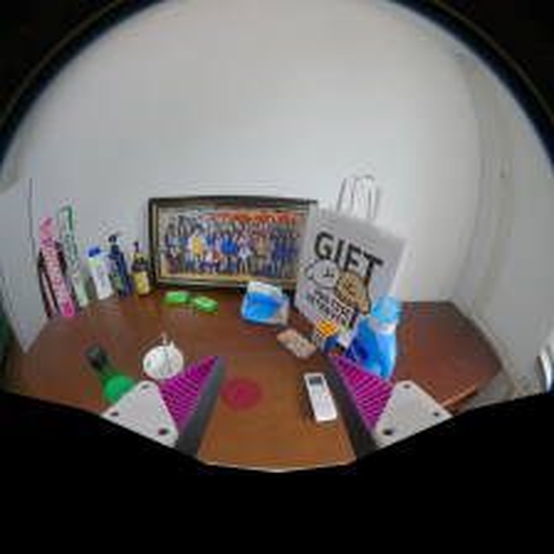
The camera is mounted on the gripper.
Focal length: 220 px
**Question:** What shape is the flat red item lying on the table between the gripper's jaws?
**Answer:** The flat red item is round.

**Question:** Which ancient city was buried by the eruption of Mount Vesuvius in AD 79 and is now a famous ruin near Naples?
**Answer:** Pompeii

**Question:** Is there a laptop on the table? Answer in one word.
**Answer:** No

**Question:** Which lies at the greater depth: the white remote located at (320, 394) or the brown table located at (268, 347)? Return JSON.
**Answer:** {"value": "brown table"}

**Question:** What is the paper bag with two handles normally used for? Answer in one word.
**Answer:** Carrying

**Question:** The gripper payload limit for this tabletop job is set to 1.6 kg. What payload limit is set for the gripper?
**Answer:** 1.6 kg

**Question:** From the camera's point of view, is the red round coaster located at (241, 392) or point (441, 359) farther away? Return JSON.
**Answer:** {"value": "point (441, 359)"}

